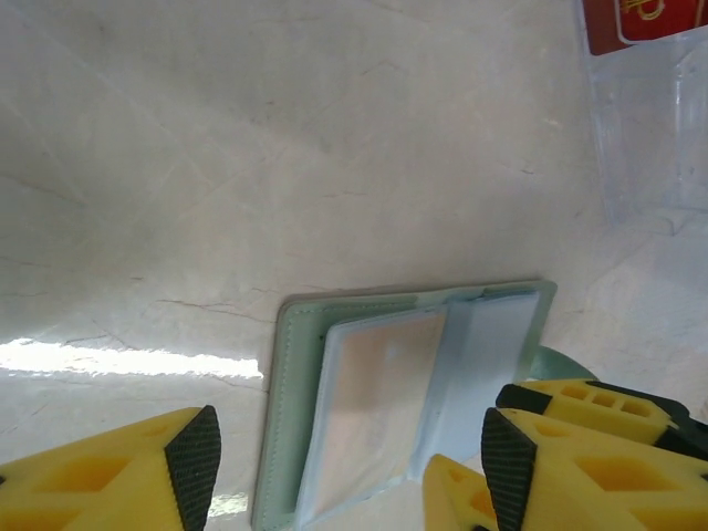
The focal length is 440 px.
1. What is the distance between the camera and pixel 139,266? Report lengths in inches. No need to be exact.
approx. 5 in
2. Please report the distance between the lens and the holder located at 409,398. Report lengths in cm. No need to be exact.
approx. 19 cm
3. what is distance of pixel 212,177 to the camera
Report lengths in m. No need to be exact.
approx. 0.12 m
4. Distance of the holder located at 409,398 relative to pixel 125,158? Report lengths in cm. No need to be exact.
approx. 14 cm
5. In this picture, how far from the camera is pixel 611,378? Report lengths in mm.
approx. 346 mm
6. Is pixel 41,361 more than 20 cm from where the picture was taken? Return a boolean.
false
